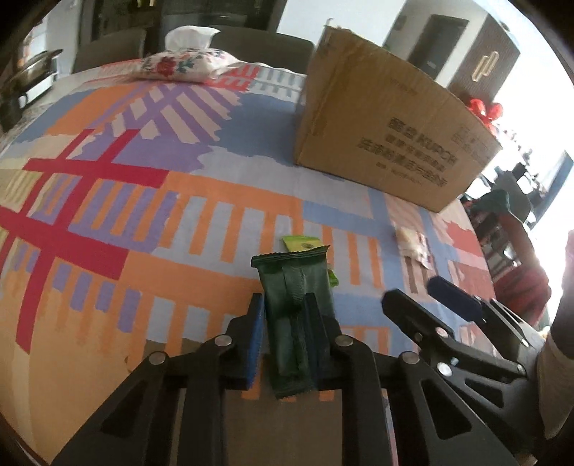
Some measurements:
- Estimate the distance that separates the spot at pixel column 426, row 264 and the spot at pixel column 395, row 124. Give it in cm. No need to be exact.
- 15 cm
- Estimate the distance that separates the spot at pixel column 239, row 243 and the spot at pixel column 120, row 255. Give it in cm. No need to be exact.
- 9 cm
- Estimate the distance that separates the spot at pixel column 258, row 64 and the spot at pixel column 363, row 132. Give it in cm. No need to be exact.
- 49 cm
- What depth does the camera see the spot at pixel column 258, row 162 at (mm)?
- 213 mm
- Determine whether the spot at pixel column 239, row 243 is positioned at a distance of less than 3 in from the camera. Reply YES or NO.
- NO
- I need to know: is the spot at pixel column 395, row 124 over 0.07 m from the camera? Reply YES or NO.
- YES
